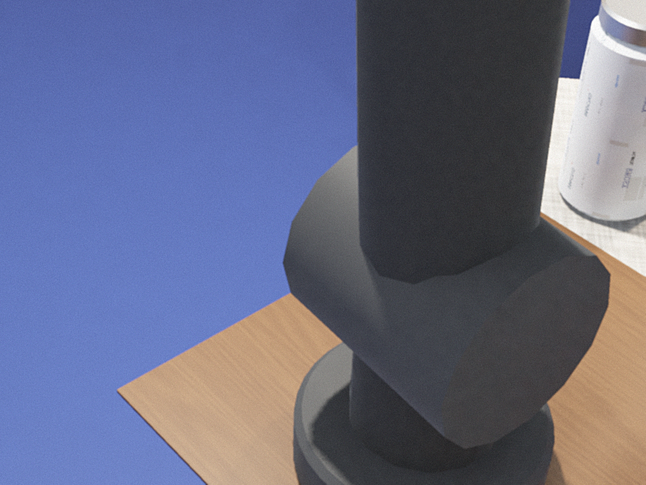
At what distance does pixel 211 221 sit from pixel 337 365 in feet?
3.758

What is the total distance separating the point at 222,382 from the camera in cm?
61.6

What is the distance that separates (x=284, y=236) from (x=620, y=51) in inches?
41.40

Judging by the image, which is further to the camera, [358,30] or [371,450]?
[371,450]

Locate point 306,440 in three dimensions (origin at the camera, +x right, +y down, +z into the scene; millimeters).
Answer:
(-8, 99, 542)

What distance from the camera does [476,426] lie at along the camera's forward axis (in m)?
0.476

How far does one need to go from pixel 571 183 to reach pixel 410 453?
293 millimetres

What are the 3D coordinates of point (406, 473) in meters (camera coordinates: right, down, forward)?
(0.041, 0.112, 0.528)

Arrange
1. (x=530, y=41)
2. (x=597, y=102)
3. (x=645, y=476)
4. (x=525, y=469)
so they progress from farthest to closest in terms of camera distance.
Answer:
(x=597, y=102)
(x=645, y=476)
(x=525, y=469)
(x=530, y=41)

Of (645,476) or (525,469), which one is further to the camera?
(645,476)

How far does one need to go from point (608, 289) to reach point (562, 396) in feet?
0.488

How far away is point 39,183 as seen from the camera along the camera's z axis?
1.765 m

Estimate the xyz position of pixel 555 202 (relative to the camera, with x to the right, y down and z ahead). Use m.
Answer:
(0.163, -0.028, 0.762)

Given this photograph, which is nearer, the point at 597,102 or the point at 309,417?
the point at 309,417

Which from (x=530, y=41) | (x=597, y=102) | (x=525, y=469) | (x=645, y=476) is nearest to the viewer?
(x=530, y=41)

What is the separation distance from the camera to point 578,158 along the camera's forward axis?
0.729m

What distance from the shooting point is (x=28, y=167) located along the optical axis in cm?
179.8

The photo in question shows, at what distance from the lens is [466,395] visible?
1.488ft

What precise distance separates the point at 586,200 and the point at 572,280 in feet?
0.964

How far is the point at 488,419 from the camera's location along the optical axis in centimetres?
47.9

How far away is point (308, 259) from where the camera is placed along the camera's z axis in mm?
495

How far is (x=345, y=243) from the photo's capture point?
47.8 centimetres

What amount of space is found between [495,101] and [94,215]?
1.385 meters
